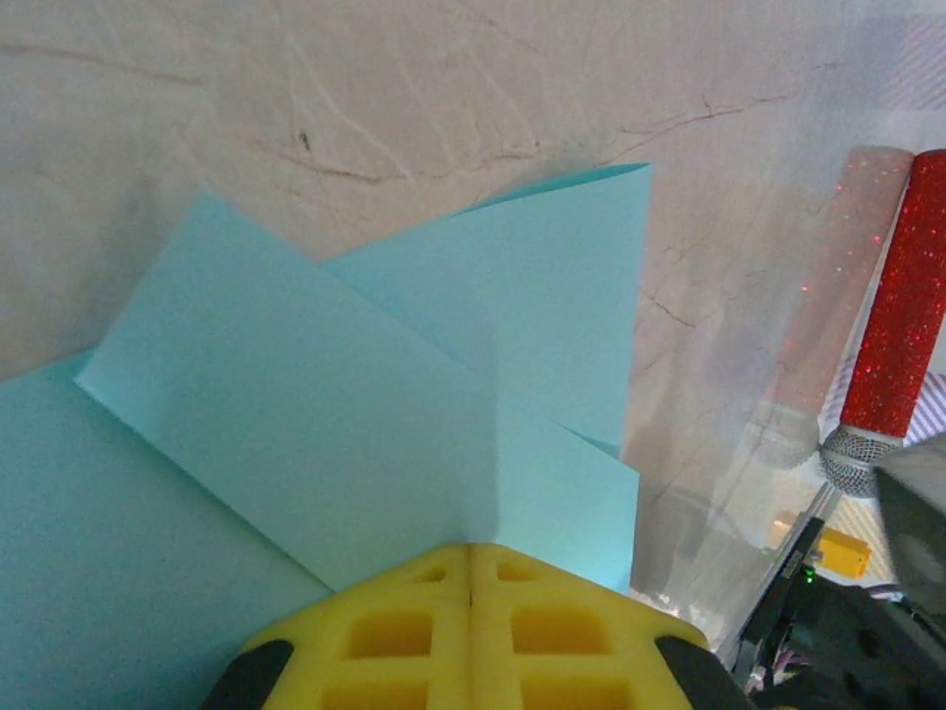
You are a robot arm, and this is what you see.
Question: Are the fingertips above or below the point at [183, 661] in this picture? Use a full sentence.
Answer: The fingertips appear above the point at [183, 661] in the picture.

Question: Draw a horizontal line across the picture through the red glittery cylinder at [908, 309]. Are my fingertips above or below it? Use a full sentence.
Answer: The fingertips appear below the red glittery cylinder at [908, 309] in the picture.

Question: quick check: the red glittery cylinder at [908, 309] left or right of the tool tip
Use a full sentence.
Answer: With the gripper as reference, the red glittery cylinder at [908, 309] sits to the right.

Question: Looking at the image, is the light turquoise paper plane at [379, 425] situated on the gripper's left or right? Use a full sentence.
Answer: Aligning the TCP with the light turquoise paper plane at [379, 425] requires a shift to the left.

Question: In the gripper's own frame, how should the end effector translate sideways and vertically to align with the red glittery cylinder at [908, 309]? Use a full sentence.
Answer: To line the gripper up with the red glittery cylinder at [908, 309] in its own frame, it should move 290 mm to the right and 65 mm down.

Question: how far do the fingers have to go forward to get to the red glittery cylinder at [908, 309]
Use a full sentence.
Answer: The approach depth from the fingertips to the red glittery cylinder at [908, 309] is about 283 mm.

